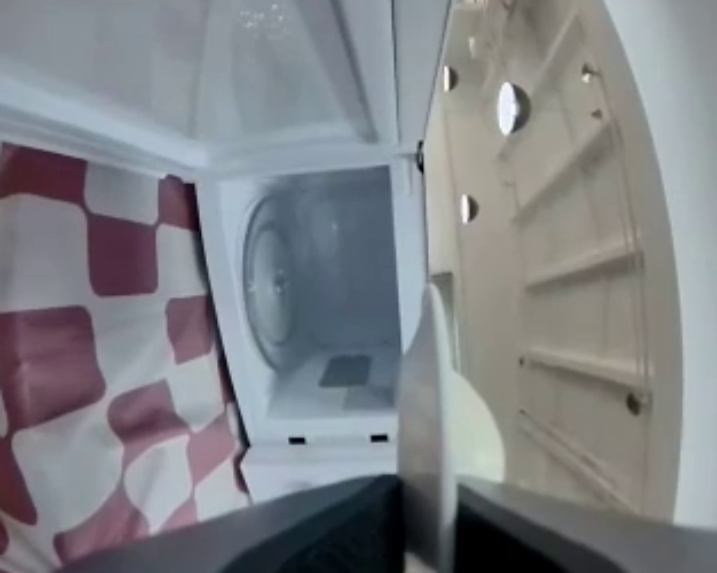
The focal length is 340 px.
Please report the distance between the lens and pixel x=692, y=331.
42.3 inches

depth of pixel x=328, y=404
17.0 inches

How far is pixel x=679, y=218 from where the picture was taken?
44.0 inches

Let me know whether pixel x=477, y=221 is farther from the camera than 400 inches.
no

Depth check: which is nearer the camera, pixel x=411, y=72 or pixel x=264, y=356?
pixel x=411, y=72

Give me the range from the camera to pixel x=351, y=310.
25.0 inches

